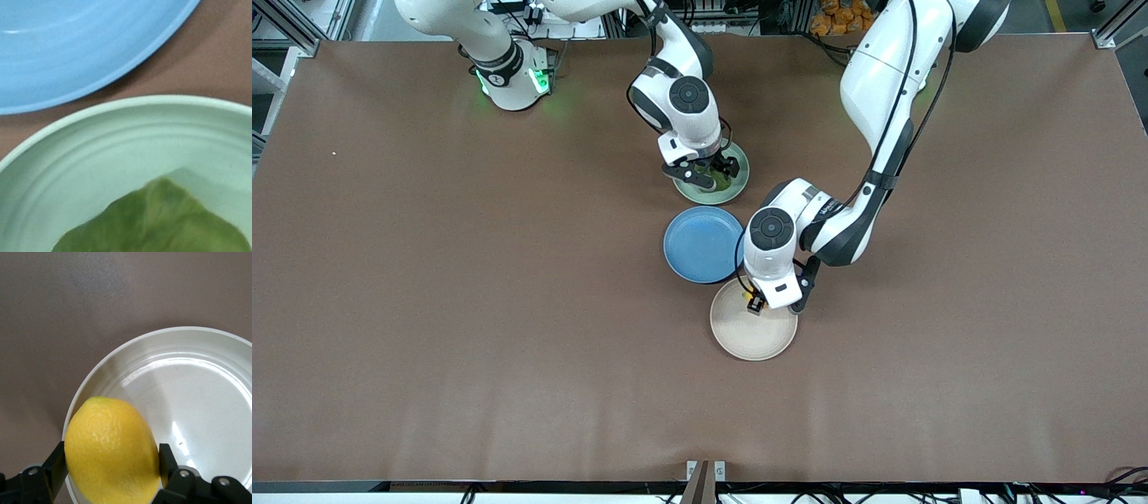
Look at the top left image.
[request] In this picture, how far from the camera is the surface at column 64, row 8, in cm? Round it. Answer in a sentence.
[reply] The range from the camera to the surface at column 64, row 8 is 17 centimeters.
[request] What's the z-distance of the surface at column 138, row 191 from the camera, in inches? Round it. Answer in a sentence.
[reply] Relative to the camera, the surface at column 138, row 191 sits at a depth of 7 inches.
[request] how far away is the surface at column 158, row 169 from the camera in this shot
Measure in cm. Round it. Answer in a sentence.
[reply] From the viewpoint of this photo, the surface at column 158, row 169 is 17 centimeters away.
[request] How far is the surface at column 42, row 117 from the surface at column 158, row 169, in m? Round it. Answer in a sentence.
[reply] Going straight from the surface at column 42, row 117 to the surface at column 158, row 169 covers 0.06 meters.
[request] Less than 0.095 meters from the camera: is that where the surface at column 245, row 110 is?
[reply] No
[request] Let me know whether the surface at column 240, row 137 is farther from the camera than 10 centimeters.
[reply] Yes
